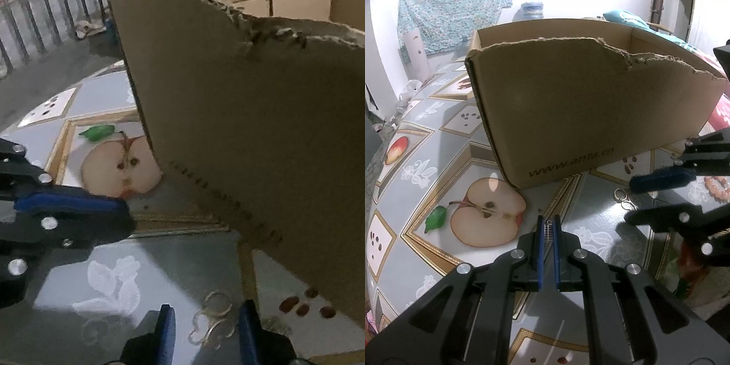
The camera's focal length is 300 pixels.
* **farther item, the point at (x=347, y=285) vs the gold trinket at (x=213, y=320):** gold trinket at (x=213, y=320)
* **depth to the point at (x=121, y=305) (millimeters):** 131
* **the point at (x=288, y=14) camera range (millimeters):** 186
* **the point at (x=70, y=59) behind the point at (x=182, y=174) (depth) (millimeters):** 1639
